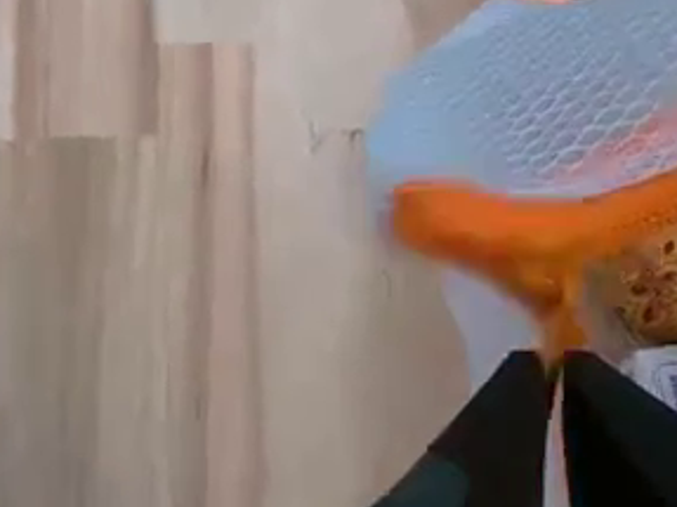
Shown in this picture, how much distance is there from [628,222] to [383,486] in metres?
0.12

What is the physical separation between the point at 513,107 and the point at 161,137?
15.2 centimetres

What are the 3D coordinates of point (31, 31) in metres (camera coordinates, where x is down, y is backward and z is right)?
(-0.071, -0.262, -0.096)

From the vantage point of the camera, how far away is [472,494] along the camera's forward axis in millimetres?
64

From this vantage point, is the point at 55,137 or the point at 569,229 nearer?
the point at 569,229

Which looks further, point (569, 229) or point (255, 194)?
point (255, 194)

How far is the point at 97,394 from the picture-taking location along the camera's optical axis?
206mm

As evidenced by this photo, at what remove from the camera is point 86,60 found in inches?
10.15

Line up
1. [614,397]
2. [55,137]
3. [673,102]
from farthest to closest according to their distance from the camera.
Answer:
1. [55,137]
2. [673,102]
3. [614,397]

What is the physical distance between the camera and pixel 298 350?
214 millimetres

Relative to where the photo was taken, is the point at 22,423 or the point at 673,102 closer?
the point at 673,102

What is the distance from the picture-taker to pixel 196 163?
0.24 meters

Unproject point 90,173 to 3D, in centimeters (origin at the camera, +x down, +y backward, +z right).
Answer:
(-2.3, -23.7, -7.0)

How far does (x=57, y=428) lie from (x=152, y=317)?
35 millimetres

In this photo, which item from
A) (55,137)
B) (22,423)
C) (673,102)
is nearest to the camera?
(673,102)

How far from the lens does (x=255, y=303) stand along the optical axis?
220 mm

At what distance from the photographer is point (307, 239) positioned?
0.23 meters

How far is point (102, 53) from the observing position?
10.22 inches

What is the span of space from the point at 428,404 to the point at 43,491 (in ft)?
0.31

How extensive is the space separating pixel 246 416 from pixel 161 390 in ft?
0.07

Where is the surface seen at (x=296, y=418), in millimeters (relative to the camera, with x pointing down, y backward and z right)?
(43, -204, -10)

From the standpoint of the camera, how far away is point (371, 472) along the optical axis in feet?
0.65

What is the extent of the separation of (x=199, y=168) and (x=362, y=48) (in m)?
0.07
